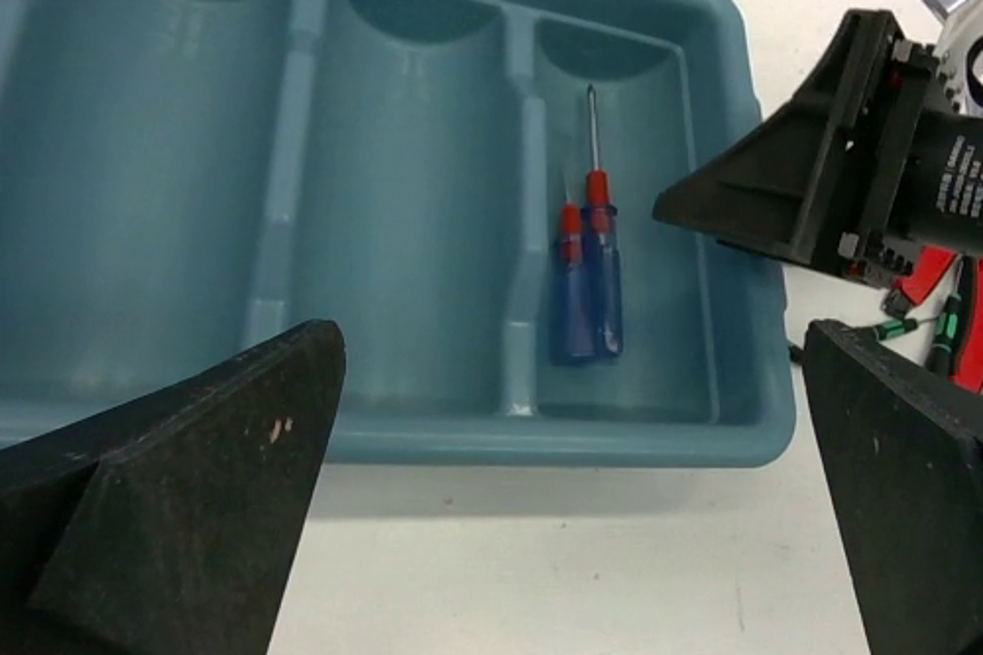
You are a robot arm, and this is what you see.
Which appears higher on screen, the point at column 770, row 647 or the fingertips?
The fingertips

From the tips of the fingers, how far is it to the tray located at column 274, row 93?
28.6 cm

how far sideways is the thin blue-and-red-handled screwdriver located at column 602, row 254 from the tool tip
Right by 0.7 cm

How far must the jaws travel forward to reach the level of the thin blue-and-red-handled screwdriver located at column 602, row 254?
20.8 cm

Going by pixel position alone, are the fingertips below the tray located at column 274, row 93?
Yes

